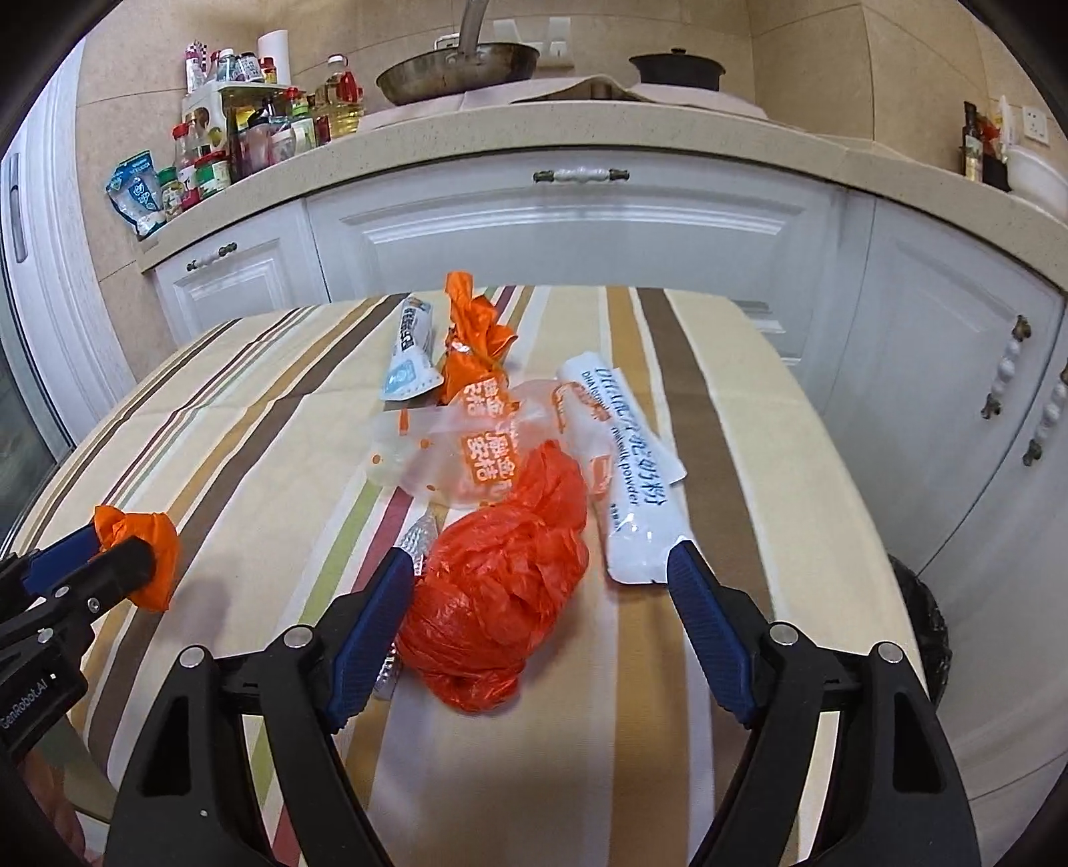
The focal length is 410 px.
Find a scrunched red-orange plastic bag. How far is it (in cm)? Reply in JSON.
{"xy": [494, 588], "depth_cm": 10.3}
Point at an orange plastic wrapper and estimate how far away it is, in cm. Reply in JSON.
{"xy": [476, 344], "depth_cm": 22.7}
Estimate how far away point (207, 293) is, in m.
0.496
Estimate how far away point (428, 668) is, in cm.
10.5
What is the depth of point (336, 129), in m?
0.571
